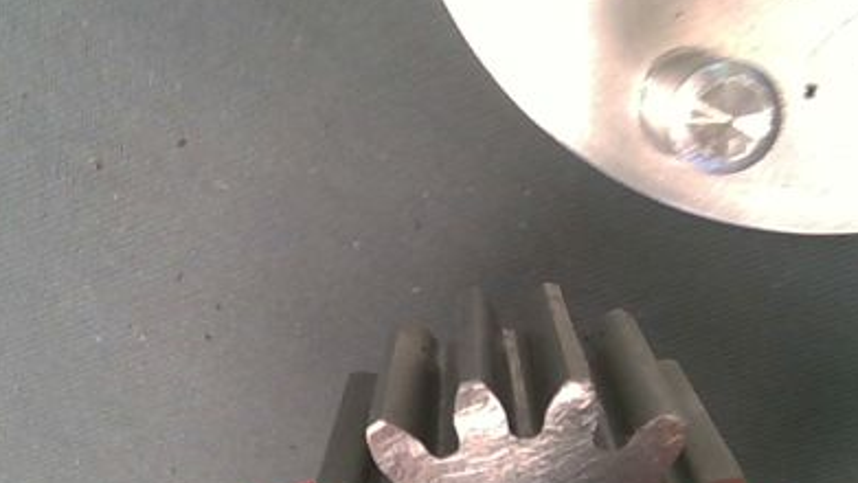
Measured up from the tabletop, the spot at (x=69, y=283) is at 0.0 centimetres.
